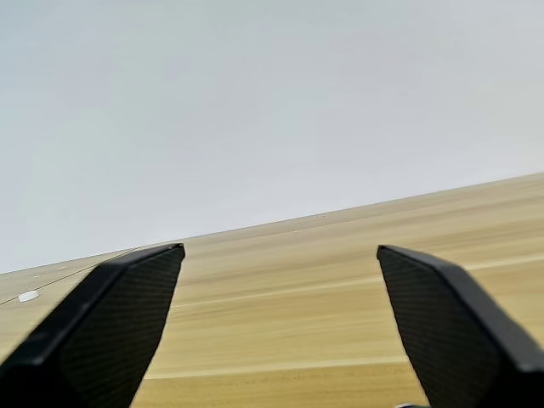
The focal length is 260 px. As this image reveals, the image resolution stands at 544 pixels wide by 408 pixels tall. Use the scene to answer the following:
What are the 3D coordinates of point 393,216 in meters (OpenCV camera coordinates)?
(0.213, -0.002, 0.465)

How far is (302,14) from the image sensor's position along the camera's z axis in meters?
0.475

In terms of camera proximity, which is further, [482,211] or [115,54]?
[115,54]

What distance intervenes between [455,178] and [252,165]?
0.409 meters

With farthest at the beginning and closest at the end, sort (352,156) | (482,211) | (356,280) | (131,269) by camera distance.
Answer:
(352,156) → (482,211) → (356,280) → (131,269)

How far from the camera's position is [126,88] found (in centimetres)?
53.2

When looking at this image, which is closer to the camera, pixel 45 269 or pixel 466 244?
pixel 466 244

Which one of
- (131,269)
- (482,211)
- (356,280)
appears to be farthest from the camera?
(482,211)

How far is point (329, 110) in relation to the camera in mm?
503

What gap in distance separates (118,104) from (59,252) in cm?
40.4

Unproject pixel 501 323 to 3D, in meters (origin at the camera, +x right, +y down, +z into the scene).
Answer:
(0.044, 0.021, 0.050)

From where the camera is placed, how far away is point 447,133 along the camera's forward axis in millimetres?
491

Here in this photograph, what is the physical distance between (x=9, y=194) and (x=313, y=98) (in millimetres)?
752

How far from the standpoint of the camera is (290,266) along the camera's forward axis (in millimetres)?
359

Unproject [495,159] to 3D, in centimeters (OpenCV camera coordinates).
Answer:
(42.2, -11.2, 49.5)

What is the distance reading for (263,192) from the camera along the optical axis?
1.826 ft

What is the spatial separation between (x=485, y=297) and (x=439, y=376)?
23 mm

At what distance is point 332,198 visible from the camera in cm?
54.6

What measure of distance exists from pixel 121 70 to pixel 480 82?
0.694 m

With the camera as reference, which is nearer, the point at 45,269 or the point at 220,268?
the point at 220,268

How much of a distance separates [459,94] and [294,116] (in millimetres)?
305

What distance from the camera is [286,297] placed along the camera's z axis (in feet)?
0.938

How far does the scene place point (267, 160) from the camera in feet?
1.766
